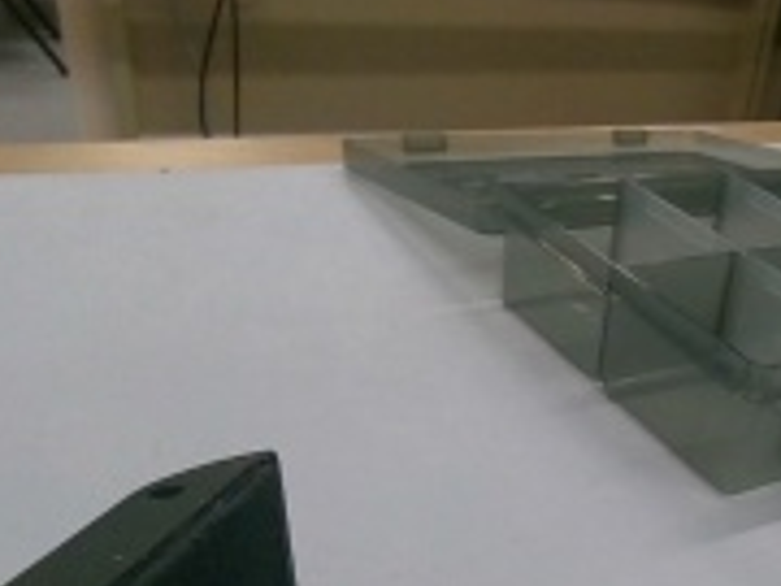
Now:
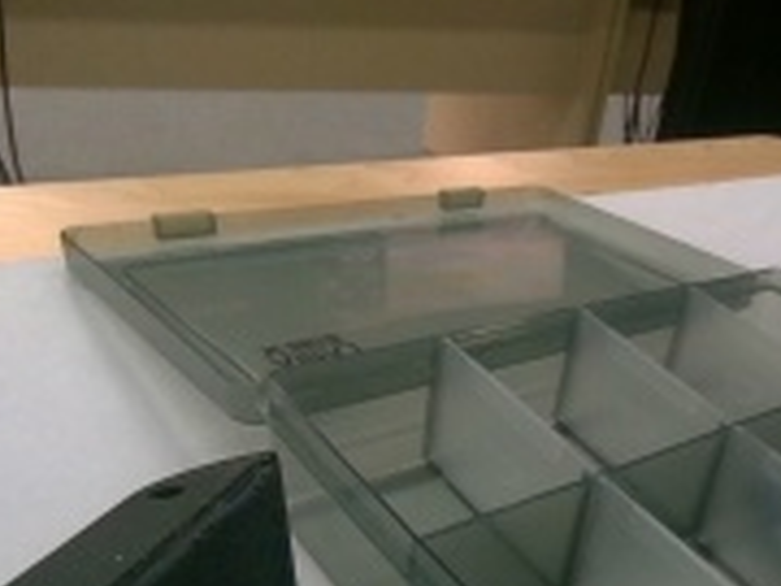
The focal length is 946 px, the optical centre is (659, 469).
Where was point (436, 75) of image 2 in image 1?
[593, 112]
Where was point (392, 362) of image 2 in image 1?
[589, 190]
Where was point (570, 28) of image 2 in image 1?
[717, 65]
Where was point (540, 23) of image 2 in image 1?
[689, 62]
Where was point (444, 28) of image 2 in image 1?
[602, 68]
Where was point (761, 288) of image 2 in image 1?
out of view
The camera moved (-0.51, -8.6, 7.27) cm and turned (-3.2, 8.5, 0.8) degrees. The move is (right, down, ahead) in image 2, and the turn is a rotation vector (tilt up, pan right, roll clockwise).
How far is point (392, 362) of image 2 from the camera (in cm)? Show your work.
Same point in image 1: (589, 190)
Lens distortion: small
With the camera's turn undone = (589, 190) rotated by (3.2, -8.5, -0.8) degrees = (438, 126)
Disparity in y = 126 − 362 = -236 px
Pixels from centre = 126 − 469 = -343 px
Depth = (focal length × move down − pixels from centre × move ahead) ÷ disparity = (946 × (-8.6) − (-343) × 7.27) ÷ (-236) = (-8135.6 − (-2493.61)) ÷ (-236) = -5641.99 ÷ (-236) = 23.9 cm
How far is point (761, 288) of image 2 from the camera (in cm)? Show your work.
Same point in image 1: out of view, so can't triangulate
Depth ≈ 33.7 cm
